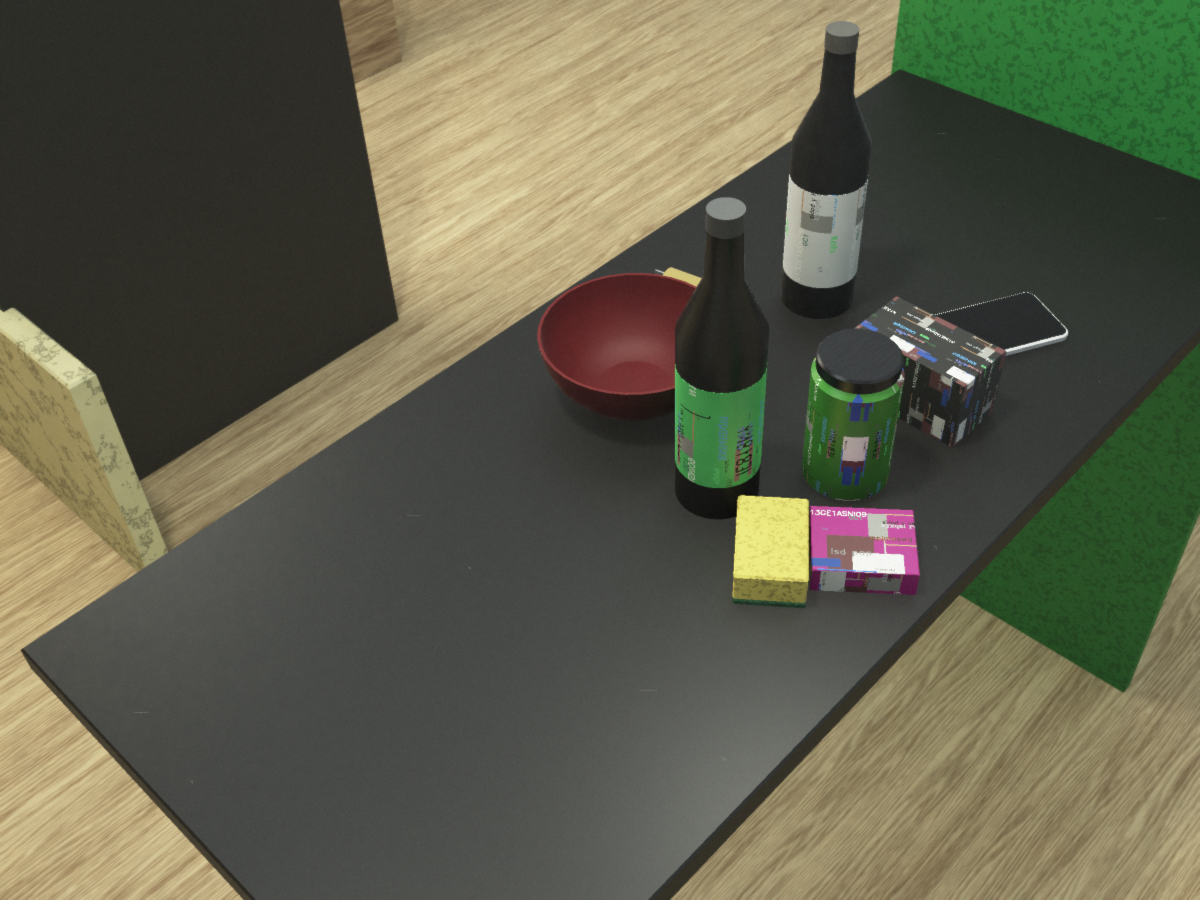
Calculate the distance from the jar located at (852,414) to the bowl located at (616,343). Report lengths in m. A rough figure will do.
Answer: 0.3 meters
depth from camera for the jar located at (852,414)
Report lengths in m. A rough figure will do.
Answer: The camera is 1.1 meters from the jar located at (852,414).
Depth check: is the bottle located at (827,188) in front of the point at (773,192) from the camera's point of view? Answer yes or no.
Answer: yes
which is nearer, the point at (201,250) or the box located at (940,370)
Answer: It's the box located at (940,370).
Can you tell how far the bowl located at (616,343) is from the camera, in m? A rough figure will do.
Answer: Maybe 1.3 meters.
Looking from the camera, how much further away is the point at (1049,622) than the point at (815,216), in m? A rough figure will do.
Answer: The point at (1049,622) sits 0.8 meters further back.
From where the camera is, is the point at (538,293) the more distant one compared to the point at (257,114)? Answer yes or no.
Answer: yes
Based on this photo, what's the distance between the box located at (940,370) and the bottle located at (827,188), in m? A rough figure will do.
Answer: I get 0.2 meters.
